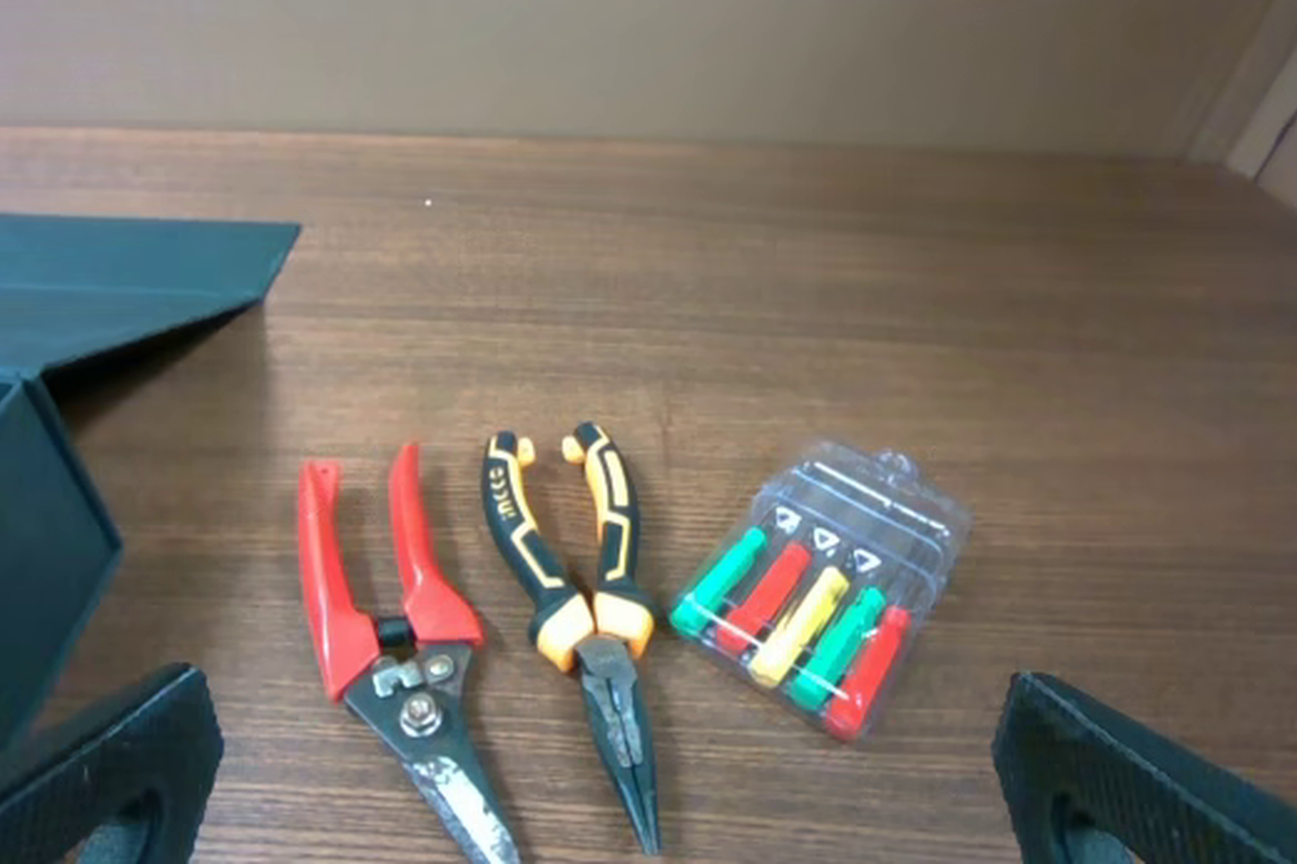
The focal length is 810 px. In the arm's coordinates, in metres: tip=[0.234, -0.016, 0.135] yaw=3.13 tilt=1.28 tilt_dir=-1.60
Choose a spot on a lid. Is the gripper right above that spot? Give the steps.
Lid: pixel (16, 292)
Going straight down, the gripper lands: below the image
Error right in the image ≈ -0.294 m
Error up in the image ≈ 0.297 m
Image right, in the arm's axes = (cos(yaw), sin(yaw)) = (cos(3.13), sin(3.13)) = (-1.000, 0.012)
Image up, in the arm's axes = (-sin(yaw), cos(yaw)) = (-0.012, -1.000)
Move = error right × image right + error up × image up = -0.294 × (-1.000, 0.012) + 0.297 × (-0.012, -1.000) = (0.290, -0.301) m
Goal = tip + move = (0.234, -0.016) + (0.290, -0.301) = (0.524, -0.317) m
Distance to move = √(0.290² + (-0.301)²) = 0.418 m
Lined up (within 0.02 m)? 0.418 ≥ 0.02, so no
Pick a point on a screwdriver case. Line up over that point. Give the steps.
Screwdriver case: pixel (807, 601)
Going straight down, the gripper lands: below the image
Error right in the image ≈ 0.077 m
Error up in the image ≈ 0.119 m
Image right, in the arm's axes = (cos(yaw), sin(yaw)) = (cos(3.13), sin(3.13)) = (-1.000, 0.012)
Image up, in the arm's axes = (-sin(yaw), cos(yaw)) = (-0.012, -1.000)
Move = error right × image right + error up × image up = 0.077 × (-1.000, 0.012) + 0.119 × (-0.012, -1.000) = (-0.078, -0.118) m
Goal = tip + move = (0.234, -0.016) + (-0.078, -0.118) = (0.156, -0.134) m
Distance to move = √((-0.078)² + (-0.118)²) = 0.141 m
Already lined up (within 0.02 m)? 0.141 ≥ 0.02, so no
